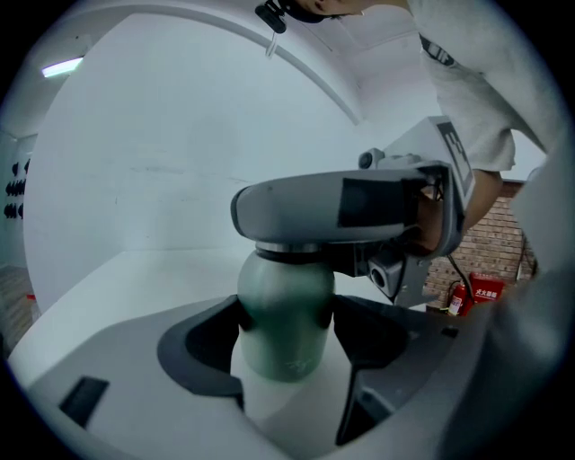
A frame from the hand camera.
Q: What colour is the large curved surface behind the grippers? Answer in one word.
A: White
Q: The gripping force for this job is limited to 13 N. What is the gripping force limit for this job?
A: The gripping force limit is 13 N.
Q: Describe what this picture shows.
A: A gripper's dark-tipped jaws are around a green container on a white surface, while a person holds another grey device over its top.
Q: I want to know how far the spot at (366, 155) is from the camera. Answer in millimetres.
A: 114
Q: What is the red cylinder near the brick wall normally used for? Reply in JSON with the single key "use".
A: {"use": "putting out fires"}
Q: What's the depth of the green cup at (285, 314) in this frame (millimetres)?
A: 83
